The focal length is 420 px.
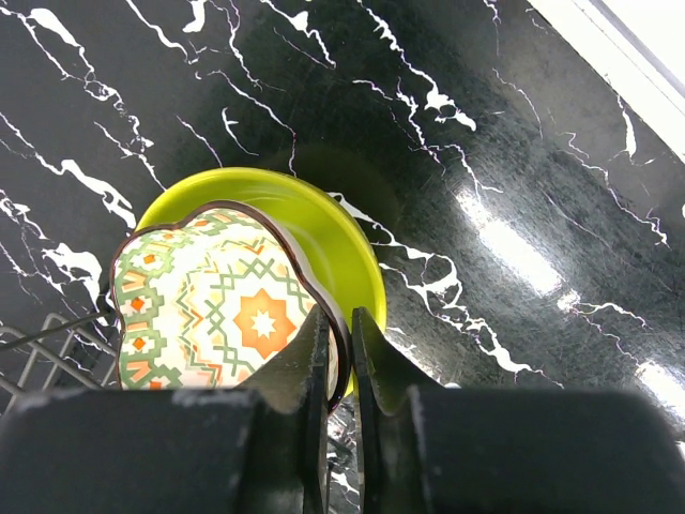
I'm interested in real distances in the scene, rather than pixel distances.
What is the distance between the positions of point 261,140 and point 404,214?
7.9 centimetres

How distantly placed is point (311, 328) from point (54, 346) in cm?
24.7

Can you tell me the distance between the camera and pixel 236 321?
6.19 inches

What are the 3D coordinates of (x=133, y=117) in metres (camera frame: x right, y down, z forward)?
(-0.110, -0.075, 0.214)

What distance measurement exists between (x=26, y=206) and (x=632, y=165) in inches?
12.61

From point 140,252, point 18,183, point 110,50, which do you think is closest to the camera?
point 140,252

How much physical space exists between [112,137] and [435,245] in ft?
0.584

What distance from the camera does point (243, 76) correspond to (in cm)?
19.8

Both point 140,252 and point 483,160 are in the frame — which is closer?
point 140,252

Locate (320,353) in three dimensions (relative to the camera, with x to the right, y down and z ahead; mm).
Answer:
(-6, 22, 100)

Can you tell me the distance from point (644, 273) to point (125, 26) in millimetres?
274

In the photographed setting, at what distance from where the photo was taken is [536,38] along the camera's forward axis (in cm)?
17.2

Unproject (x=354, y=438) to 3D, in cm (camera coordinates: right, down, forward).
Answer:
(0.5, 10.9, 25.9)

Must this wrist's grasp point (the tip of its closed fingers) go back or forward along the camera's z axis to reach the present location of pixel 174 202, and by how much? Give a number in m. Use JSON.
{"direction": "forward", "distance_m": 0.031}

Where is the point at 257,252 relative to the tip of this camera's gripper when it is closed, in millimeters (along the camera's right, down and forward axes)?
(-31, -23, 3)

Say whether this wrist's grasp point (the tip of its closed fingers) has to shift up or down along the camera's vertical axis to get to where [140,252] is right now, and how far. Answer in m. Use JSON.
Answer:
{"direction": "up", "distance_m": 0.023}

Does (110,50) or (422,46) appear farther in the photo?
(110,50)

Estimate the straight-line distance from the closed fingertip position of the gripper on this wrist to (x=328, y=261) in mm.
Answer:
46

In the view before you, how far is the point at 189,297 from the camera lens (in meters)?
0.157

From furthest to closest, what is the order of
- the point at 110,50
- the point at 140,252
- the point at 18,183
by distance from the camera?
the point at 18,183, the point at 110,50, the point at 140,252

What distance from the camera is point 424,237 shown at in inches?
8.20

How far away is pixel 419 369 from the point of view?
0.292ft

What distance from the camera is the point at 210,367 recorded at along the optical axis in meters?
0.156

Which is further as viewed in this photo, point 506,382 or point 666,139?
point 506,382

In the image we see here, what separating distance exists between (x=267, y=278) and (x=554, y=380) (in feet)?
0.545

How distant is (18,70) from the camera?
21.7 cm

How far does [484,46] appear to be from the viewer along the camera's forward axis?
0.176m
